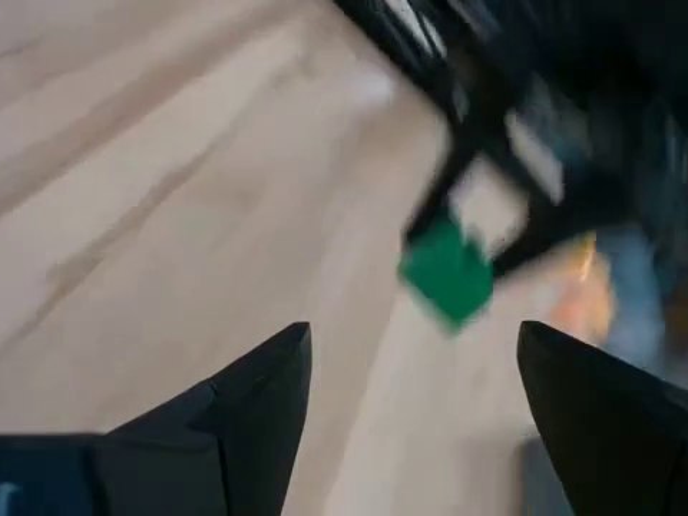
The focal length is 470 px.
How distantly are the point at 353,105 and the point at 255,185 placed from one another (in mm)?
183

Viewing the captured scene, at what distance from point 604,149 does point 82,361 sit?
0.825ft

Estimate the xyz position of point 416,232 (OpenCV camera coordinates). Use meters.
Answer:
(0.030, -0.010, 0.187)

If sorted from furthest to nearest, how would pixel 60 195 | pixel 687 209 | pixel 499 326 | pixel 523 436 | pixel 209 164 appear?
1. pixel 499 326
2. pixel 523 436
3. pixel 209 164
4. pixel 60 195
5. pixel 687 209

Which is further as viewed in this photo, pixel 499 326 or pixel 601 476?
pixel 499 326

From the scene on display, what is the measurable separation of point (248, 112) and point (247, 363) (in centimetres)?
33.5

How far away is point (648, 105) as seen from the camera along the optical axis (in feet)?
0.496

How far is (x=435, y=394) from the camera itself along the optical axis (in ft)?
1.215

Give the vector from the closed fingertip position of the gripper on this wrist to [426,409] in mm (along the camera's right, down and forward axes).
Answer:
(49, 99, 249)

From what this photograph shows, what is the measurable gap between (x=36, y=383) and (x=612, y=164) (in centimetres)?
26.4

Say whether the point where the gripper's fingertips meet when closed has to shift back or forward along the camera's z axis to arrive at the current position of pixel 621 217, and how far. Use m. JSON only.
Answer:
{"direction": "forward", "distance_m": 0.054}

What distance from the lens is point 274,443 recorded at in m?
0.078

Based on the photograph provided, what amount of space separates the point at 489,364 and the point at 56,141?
38.1 cm

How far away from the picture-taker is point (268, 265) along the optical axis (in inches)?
12.87

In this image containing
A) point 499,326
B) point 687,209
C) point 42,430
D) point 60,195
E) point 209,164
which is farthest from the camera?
point 499,326

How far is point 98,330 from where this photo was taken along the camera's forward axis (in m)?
0.243

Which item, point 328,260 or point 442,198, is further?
point 328,260

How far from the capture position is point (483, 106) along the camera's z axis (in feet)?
0.546

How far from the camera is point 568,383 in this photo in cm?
8.1

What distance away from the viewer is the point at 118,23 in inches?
13.37

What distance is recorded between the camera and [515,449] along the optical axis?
0.400 m

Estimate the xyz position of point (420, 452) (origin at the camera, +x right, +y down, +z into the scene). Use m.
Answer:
(0.057, 0.142, 0.335)

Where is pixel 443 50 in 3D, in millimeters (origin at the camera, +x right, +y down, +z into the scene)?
(127, -263, 583)

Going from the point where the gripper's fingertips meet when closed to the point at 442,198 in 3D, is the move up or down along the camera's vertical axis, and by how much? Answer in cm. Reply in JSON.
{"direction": "up", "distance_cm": 4.3}

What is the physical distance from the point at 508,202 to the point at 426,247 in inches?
19.24

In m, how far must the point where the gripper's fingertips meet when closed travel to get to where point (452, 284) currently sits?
0.059

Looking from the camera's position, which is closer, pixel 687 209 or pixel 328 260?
pixel 687 209
